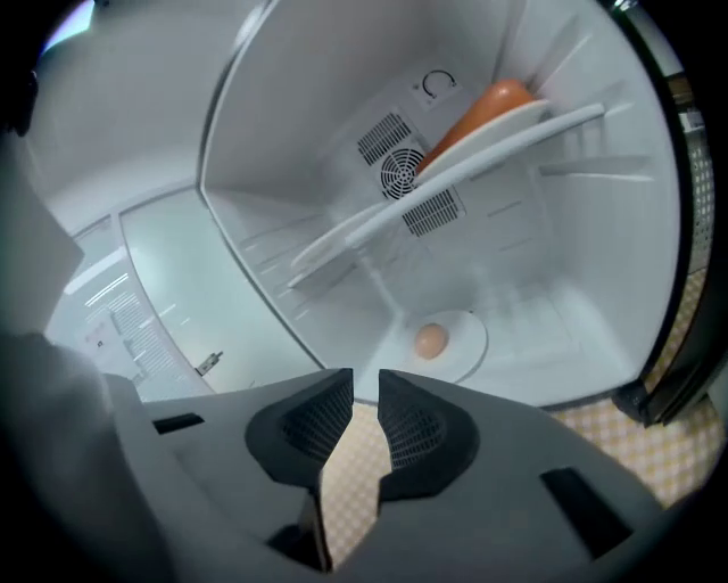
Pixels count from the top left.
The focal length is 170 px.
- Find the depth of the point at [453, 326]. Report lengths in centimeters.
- about 28.6 cm
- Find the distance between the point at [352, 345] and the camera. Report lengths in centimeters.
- about 29.2 cm
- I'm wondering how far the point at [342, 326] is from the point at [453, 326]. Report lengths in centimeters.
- about 19.6 cm
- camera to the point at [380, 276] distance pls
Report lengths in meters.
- about 0.373 m
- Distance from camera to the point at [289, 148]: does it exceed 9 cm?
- yes
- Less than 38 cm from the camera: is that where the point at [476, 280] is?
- yes
